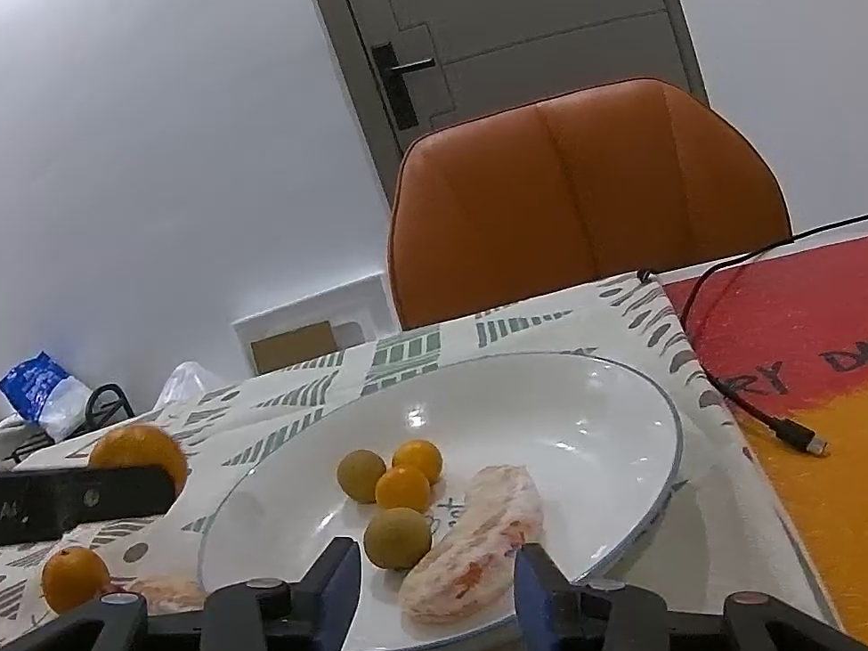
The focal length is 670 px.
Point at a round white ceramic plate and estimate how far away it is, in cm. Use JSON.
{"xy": [595, 432], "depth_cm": 29.1}
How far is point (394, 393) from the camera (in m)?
0.360
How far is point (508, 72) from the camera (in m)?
1.536
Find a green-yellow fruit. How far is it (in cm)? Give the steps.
Pixel: (397, 537)
Endpoints: (397, 508), (397, 569)
Size in the image = 569 − 508 = 61 px
Physical size ≈ 2.5 cm
Distance = focal length × physical size / size in the image = 670 × 2.5 / 61 = 27.5 cm
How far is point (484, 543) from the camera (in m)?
0.235
